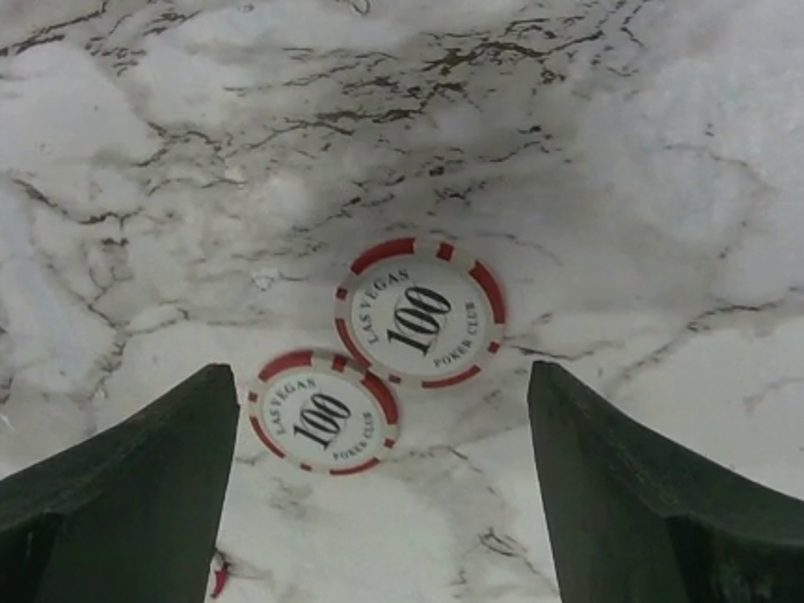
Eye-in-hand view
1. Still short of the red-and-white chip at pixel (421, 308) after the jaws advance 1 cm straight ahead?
yes
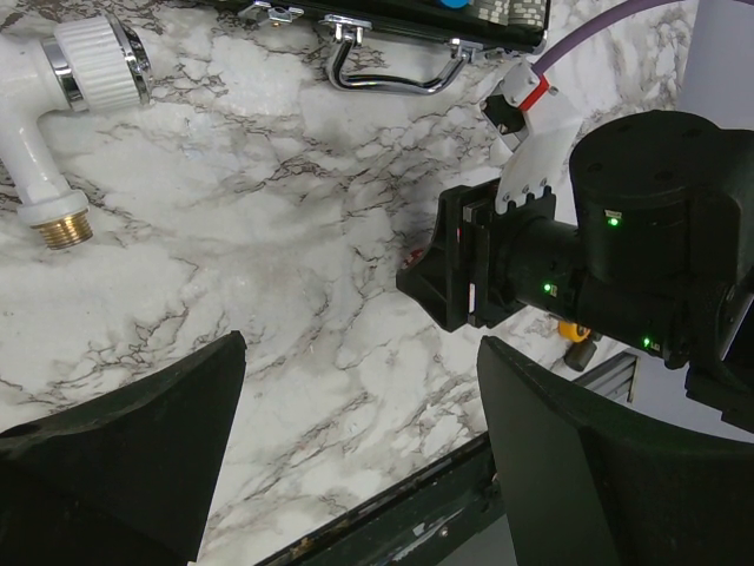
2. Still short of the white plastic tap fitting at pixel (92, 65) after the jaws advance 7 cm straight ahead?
yes
